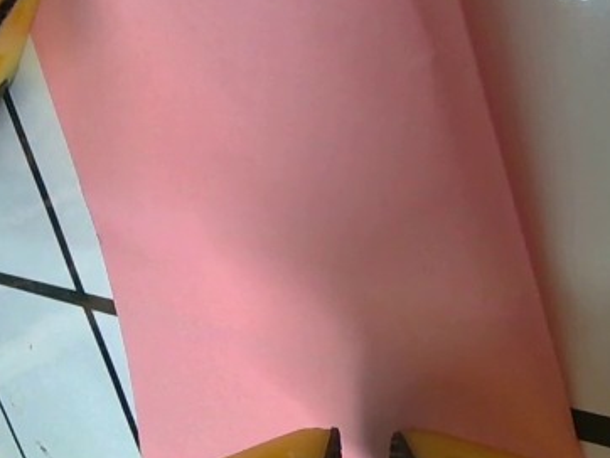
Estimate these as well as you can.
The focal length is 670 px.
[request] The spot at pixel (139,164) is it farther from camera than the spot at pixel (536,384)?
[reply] Yes.
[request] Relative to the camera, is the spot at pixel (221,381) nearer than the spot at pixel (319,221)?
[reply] No.
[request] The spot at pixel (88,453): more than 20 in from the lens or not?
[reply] No.
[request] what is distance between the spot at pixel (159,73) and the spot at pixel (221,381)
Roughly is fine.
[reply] 2 in.
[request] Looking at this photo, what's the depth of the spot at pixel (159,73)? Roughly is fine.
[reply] 4 in.
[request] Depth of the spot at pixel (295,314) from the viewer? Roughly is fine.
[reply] 4 in.
